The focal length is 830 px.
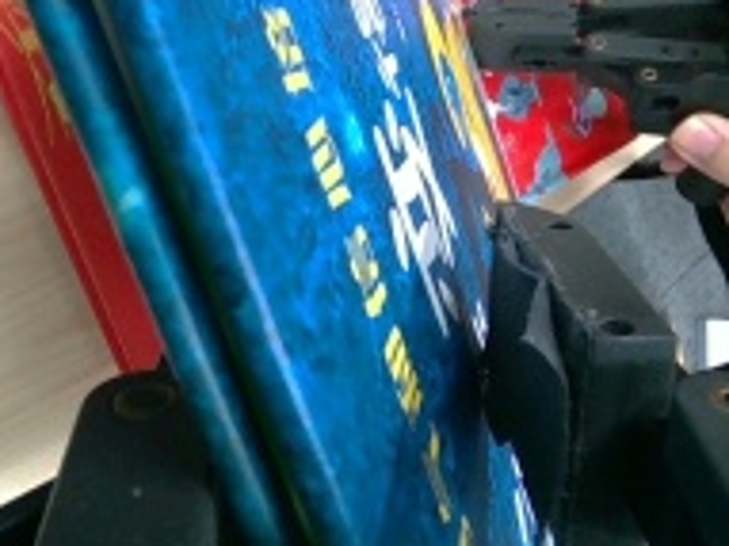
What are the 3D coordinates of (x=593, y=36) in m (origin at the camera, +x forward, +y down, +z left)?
(0.303, -0.087, -0.083)

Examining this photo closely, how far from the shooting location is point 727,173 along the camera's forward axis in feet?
0.99

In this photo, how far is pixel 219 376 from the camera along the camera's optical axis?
61 millimetres

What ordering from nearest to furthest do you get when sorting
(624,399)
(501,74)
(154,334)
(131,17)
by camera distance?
(131,17) → (624,399) → (154,334) → (501,74)

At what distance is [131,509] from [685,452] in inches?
1.81

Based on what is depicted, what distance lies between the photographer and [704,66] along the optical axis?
11.33 inches

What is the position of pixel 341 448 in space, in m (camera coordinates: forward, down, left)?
(0.064, 0.013, 0.002)

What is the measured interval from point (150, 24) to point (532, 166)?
1.005 ft

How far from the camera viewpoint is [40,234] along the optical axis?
0.25 meters

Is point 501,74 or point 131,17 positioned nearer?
point 131,17

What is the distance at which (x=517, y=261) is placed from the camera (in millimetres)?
100

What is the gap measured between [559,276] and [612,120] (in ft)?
1.04

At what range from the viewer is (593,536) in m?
0.08

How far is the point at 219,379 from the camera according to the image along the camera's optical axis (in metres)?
0.06

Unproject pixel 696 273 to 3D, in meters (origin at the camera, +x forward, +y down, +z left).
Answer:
(1.651, -0.002, -0.648)

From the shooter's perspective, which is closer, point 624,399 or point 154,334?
point 624,399

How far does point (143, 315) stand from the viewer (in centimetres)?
23.9

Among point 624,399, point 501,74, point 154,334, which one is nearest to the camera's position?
point 624,399

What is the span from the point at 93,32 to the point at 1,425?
213 mm

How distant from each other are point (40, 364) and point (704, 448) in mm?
218

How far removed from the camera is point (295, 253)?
6.7 centimetres

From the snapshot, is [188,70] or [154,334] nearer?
[188,70]

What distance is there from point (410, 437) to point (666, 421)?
0.077 ft
